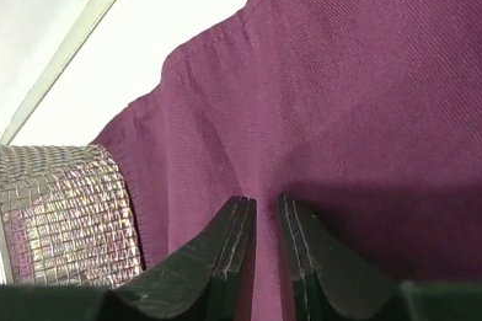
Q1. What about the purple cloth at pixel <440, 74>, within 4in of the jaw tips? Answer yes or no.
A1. yes

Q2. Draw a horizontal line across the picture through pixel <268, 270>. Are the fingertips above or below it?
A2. above

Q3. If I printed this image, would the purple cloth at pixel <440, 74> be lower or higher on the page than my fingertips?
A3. higher

